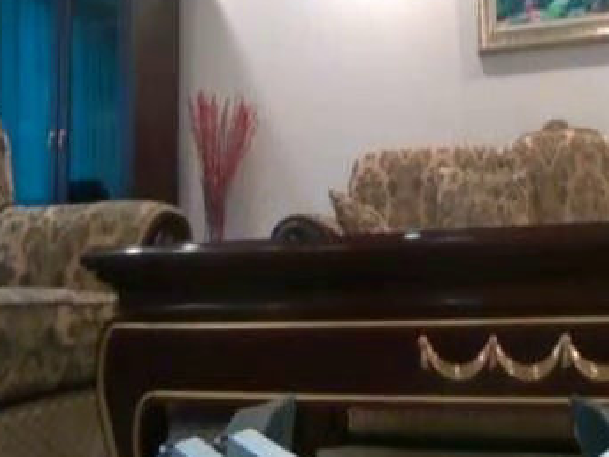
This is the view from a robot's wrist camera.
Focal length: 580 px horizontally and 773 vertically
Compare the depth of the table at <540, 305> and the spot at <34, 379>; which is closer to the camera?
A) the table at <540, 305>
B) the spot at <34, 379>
A)
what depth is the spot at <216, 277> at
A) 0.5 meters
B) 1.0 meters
B)
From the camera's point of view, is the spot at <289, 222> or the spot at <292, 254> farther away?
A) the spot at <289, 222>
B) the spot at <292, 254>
A)
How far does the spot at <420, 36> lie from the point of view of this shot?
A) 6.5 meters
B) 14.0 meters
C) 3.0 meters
C)
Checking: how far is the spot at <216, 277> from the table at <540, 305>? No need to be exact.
0.5 meters.
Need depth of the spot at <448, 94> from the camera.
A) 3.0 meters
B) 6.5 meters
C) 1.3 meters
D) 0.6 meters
A)
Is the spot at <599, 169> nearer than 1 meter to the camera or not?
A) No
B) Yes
A)
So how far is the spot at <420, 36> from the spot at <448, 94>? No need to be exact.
0.3 meters.
